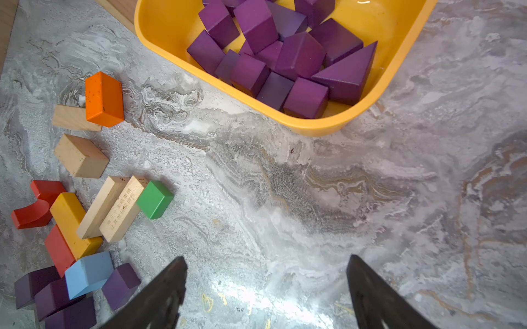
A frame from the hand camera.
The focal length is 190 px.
Input: To slip past the purple brick located at <344, 77> without contact, should the gripper travel along the right or left part of the frame?
a. right b. left
Output: b
Input: Suppose a caption reads 'the tan block located at <83, 159> appears on the right side of the purple brick located at <344, 77>'. Is the caption in error?
a. no b. yes
Output: b
Input: If the image is revealed gradually from the bottom up, which of the light blue block located at <88, 273> or the tan block located at <83, 159> appears first?
a. the light blue block b. the tan block
Output: a
Input: If the items were listed from top to bottom as they appear in the image, would the light blue block located at <88, 273> come after the green block located at <156, 196>?
a. no b. yes
Output: b
